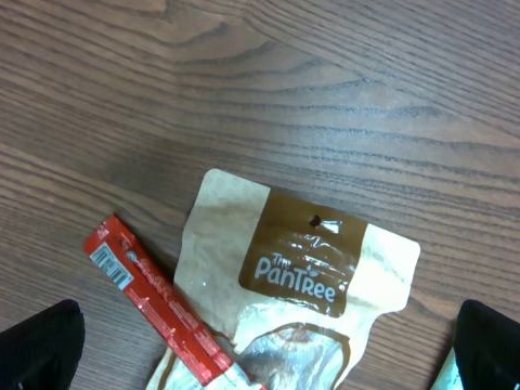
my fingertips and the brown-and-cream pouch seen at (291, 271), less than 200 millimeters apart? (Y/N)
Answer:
Y
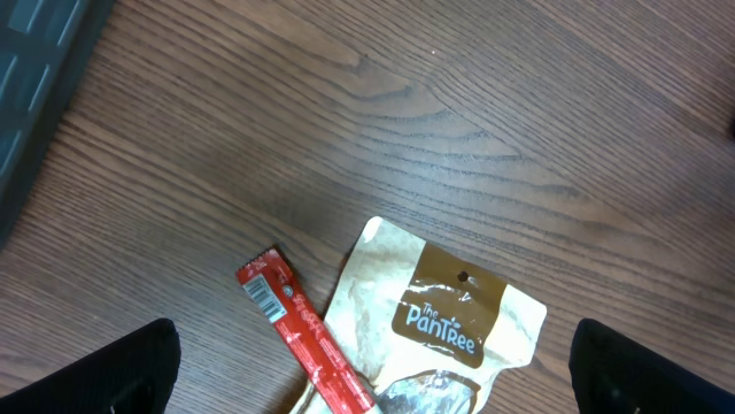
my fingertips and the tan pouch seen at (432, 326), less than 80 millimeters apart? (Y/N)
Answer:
N
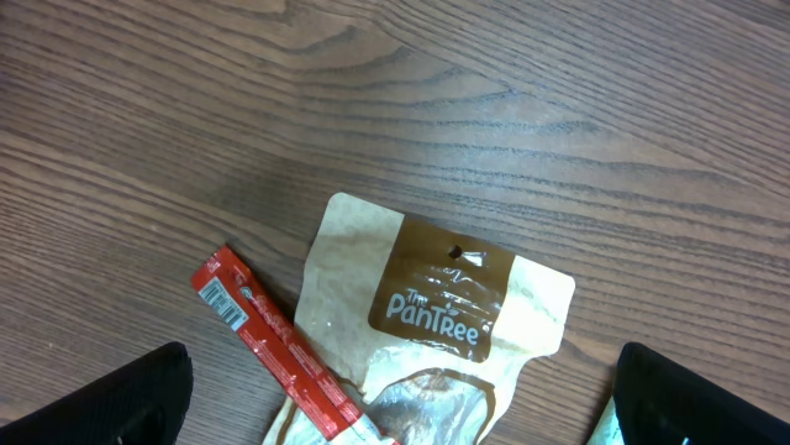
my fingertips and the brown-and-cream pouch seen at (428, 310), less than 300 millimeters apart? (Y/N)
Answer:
Y
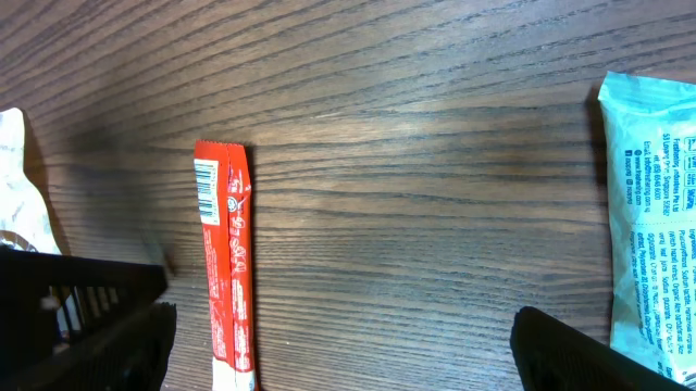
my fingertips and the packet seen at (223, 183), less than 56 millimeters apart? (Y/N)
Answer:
N
